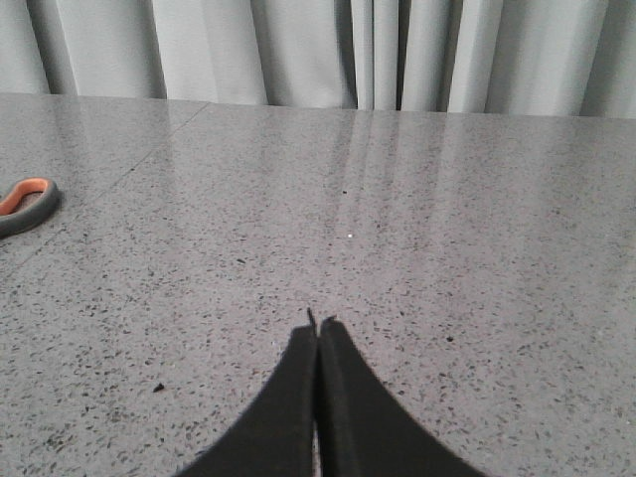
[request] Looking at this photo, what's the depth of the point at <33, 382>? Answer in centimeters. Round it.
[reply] I'd estimate 21 cm.
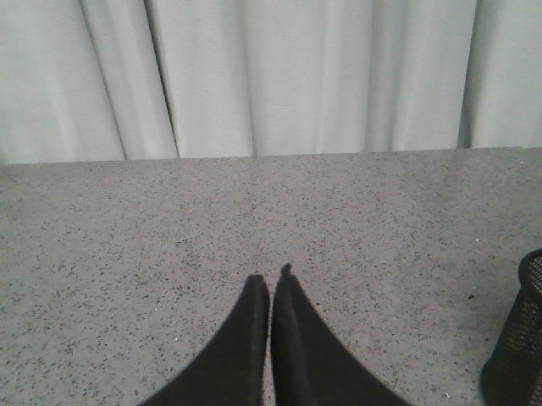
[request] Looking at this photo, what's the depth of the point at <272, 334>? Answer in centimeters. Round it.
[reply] I'd estimate 10 cm.
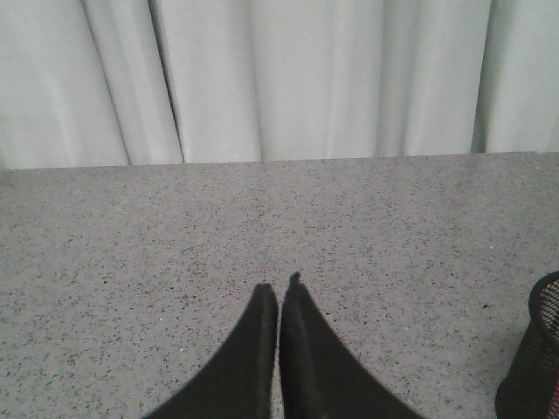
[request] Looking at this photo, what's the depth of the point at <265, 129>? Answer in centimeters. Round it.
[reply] I'd estimate 59 cm.
